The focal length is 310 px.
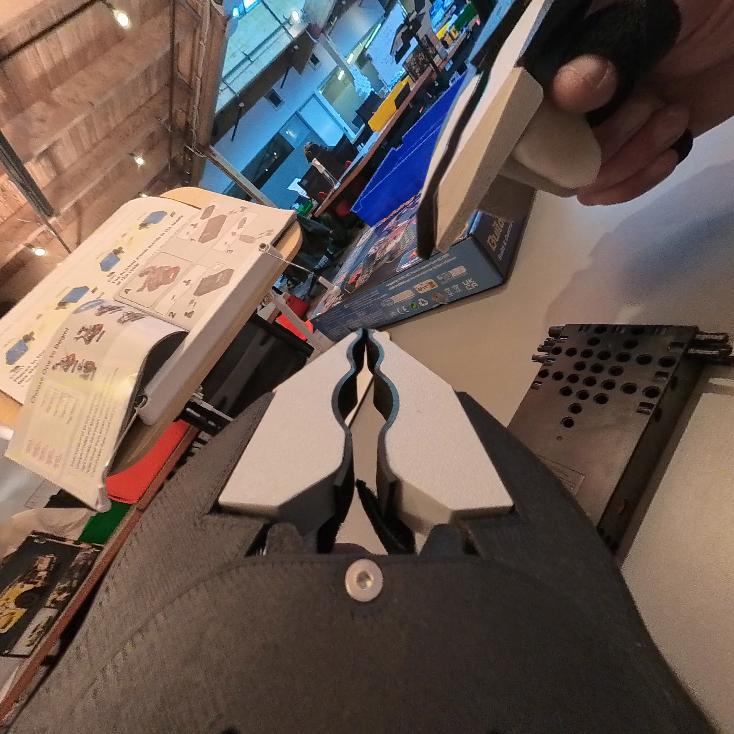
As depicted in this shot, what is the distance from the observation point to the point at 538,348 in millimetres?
199

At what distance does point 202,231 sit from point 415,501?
1.367ft

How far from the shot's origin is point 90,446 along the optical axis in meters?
0.260

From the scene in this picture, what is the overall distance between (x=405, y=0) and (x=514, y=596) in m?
6.707

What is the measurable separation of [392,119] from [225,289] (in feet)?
7.970

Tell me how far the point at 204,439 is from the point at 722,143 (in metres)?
3.304

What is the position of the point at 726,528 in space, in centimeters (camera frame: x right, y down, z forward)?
(13.1, 5.9, 11.3)

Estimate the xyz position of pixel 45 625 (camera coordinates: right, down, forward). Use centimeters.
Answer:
(-126.1, 101.5, 120.9)

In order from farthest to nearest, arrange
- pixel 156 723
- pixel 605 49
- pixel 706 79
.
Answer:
pixel 706 79
pixel 605 49
pixel 156 723

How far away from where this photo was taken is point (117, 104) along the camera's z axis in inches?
163.85

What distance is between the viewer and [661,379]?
134 millimetres

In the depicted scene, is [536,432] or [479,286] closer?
[536,432]

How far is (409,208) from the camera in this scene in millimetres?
443

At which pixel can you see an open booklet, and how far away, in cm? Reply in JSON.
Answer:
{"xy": [139, 297], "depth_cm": 32.8}

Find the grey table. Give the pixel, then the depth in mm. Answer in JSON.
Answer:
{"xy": [457, 357], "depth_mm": 277}

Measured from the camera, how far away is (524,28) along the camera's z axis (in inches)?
4.49

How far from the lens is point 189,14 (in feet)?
13.145

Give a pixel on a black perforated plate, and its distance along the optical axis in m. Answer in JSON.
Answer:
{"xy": [615, 389], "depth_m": 0.144}

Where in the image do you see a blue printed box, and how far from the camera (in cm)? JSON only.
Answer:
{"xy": [417, 286], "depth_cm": 33.5}

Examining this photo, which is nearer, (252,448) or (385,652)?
(385,652)

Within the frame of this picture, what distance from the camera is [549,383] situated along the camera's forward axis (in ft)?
0.555
